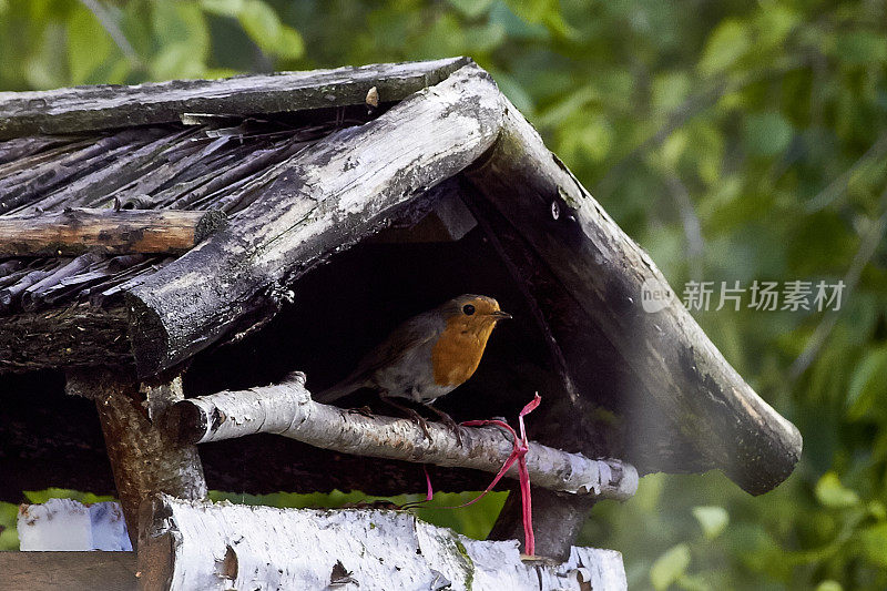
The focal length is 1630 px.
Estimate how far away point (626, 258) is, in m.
1.120
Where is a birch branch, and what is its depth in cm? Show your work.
Location: (342, 551)
Edges: (139, 541), (624, 571)
Apparent size = √((624 − 139)² + (571 − 541)²) = 486 px
Physical size ≈ 30.4 cm
Distance from the camera = focal length × physical size ÷ apparent size = 1630 × 30.4 ÷ 486 = 102.0 cm
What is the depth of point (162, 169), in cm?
102.1
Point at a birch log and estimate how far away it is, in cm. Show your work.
Location: (387, 439)
Edges: (174, 406), (636, 479)
Apparent size = √((636 − 174)² + (479 − 406)²) = 468 px
Physical size ≈ 29.9 cm
Distance from the camera = focal length × physical size ÷ apparent size = 1630 × 29.9 ÷ 468 = 104.1 cm
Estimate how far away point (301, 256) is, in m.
0.931
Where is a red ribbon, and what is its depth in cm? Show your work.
Location: (508, 464)
Edges: (524, 551), (537, 393)
Apparent size = √((537 − 524)² + (551 − 393)²) = 159 px
Physical size ≈ 11.5 cm
Distance from the camera = focal length × physical size ÷ apparent size = 1630 × 11.5 ÷ 159 = 117.9 cm
